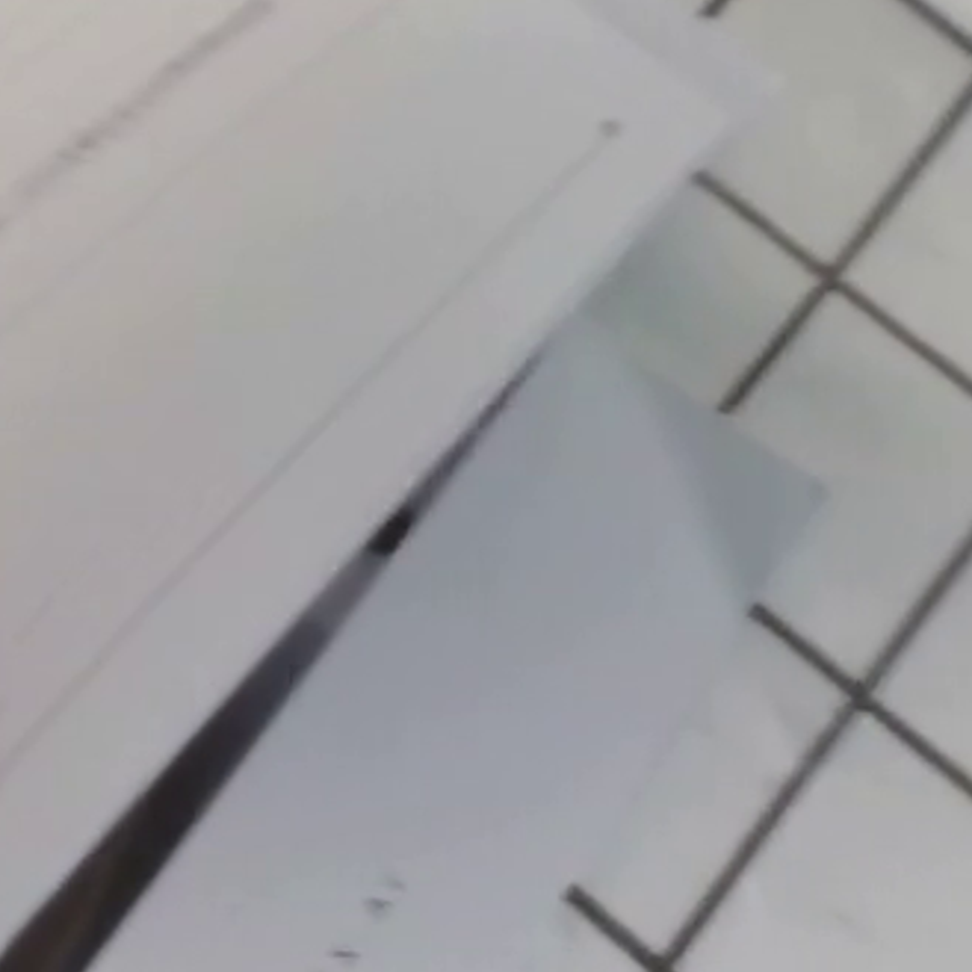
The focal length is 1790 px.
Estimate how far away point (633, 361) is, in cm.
28.8
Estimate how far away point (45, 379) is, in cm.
25.0
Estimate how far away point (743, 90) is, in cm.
30.2
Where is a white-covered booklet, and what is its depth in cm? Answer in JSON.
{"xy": [518, 731], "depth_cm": 26.9}
